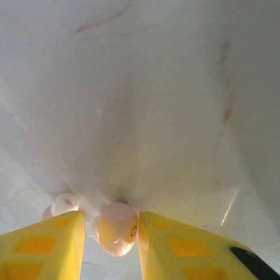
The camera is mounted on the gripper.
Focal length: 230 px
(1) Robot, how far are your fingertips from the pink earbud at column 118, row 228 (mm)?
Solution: 7 mm
